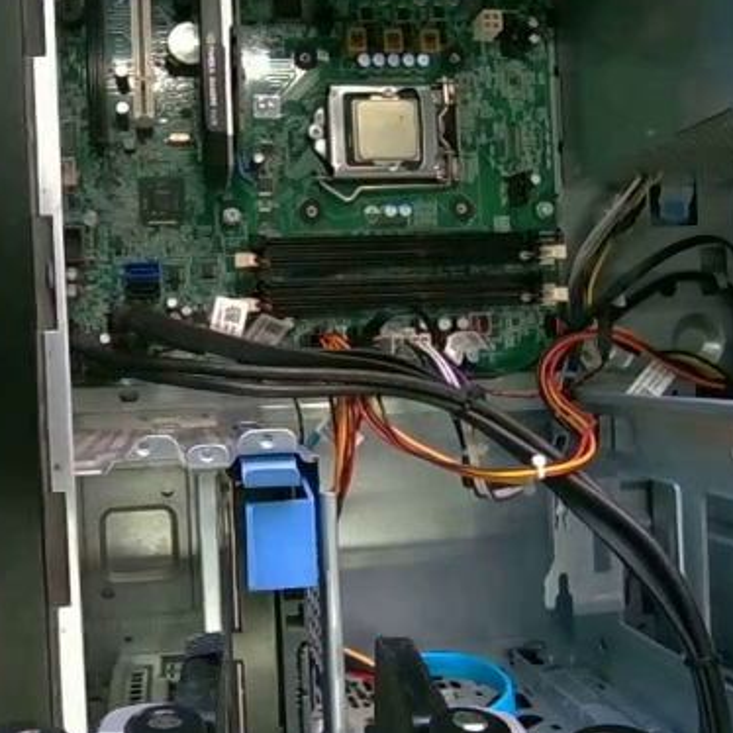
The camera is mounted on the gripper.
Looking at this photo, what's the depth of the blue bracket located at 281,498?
0.231 metres.
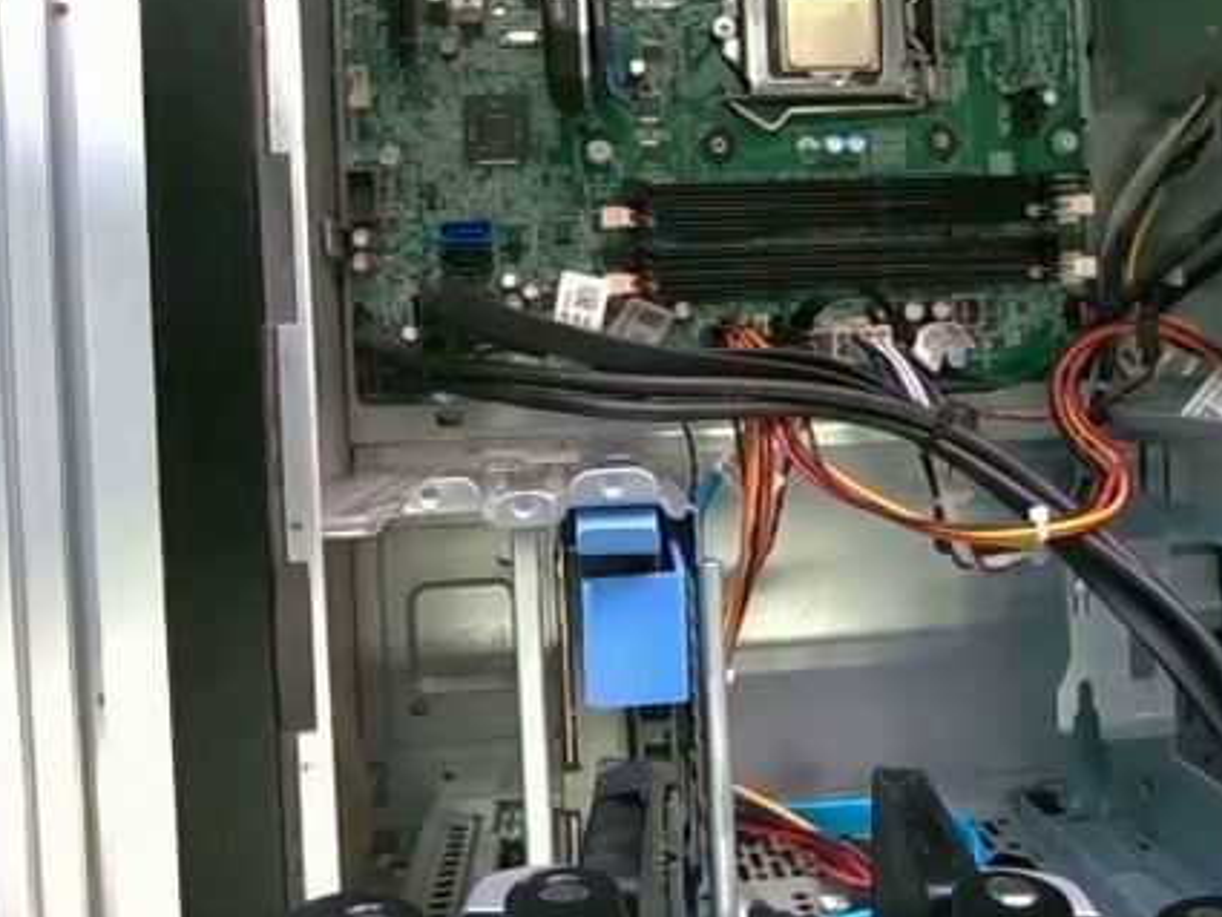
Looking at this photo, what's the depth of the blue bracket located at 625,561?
0.234 metres.
